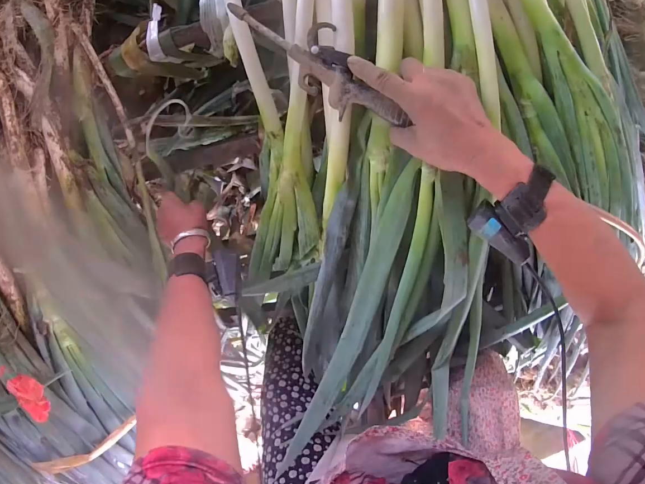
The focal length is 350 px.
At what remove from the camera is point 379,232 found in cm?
38.6

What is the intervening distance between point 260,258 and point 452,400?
0.379m

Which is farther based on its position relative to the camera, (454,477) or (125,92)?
(125,92)

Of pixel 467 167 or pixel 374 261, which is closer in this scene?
pixel 467 167

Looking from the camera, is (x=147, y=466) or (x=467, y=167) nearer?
(x=147, y=466)

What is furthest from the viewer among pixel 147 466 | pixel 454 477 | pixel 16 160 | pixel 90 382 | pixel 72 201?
pixel 90 382

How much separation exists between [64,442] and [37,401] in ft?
0.530

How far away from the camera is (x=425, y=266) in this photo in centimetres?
38.4

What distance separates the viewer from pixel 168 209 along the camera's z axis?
0.444 meters

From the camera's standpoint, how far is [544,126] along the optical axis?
0.994 feet

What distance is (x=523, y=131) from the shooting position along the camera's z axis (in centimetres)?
32.6

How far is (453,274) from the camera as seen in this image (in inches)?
14.01

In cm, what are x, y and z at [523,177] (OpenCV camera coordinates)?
(17.1, -5.4, 25.1)

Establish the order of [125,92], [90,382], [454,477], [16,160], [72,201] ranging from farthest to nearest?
[125,92]
[90,382]
[72,201]
[16,160]
[454,477]

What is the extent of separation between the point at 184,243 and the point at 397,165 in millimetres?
284

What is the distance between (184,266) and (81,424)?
0.329 metres

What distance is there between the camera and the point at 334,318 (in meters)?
0.528

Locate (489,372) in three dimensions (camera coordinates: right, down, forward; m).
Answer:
(0.274, 0.202, 0.476)

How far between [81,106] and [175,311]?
1.045 ft

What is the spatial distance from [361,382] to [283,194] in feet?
0.881

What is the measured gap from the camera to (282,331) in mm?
700

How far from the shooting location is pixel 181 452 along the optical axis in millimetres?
189

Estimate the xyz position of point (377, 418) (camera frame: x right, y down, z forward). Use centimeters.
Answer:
(11.0, 31.8, 56.5)
